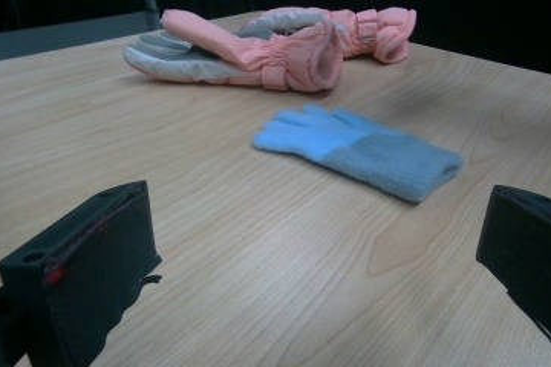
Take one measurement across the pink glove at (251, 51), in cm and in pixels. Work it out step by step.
Physical span ≈ 20.2 cm
Edges: (134, 45), (340, 56)
Apparent span = √((340 - 134)² + (56 - 45)²) = 206 px
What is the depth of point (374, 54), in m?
0.412
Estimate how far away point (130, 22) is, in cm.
107.4
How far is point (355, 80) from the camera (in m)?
0.347
